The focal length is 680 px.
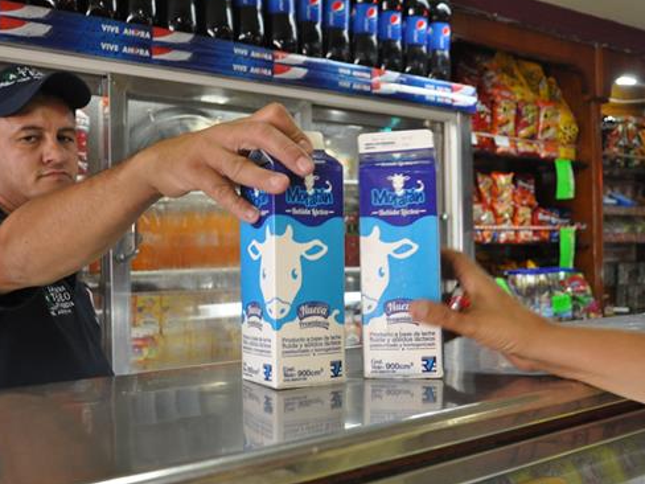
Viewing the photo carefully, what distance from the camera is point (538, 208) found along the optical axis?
4097mm

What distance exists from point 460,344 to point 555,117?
3.22 meters

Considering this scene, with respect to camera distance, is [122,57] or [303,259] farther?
[122,57]

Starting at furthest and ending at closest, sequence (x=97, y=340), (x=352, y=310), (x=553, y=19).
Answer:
(x=553, y=19), (x=352, y=310), (x=97, y=340)

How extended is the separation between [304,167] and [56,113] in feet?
3.88

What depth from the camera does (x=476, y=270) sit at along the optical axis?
2.49ft

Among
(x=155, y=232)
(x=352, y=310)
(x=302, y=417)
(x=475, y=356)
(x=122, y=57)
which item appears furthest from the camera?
(x=352, y=310)

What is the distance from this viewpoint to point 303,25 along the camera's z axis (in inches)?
109

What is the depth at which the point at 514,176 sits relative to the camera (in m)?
4.15

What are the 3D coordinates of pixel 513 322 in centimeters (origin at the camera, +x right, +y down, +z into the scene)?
(20, 8, 70)

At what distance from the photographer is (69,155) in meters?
1.67

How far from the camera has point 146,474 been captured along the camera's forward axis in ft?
1.42

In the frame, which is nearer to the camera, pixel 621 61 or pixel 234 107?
pixel 234 107

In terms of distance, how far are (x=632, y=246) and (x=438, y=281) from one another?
477 centimetres

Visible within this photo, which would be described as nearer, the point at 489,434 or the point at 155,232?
the point at 489,434

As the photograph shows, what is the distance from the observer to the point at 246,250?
2.47 ft

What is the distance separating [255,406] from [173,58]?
6.38 feet

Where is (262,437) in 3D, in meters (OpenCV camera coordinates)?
(-0.05, 0.15, 0.52)

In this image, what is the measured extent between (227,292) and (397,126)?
3.55 ft

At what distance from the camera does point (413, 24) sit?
3047 millimetres

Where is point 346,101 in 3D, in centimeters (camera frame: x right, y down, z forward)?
(10, -59, 286)

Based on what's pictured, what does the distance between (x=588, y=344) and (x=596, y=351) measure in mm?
10

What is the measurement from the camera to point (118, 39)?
224cm
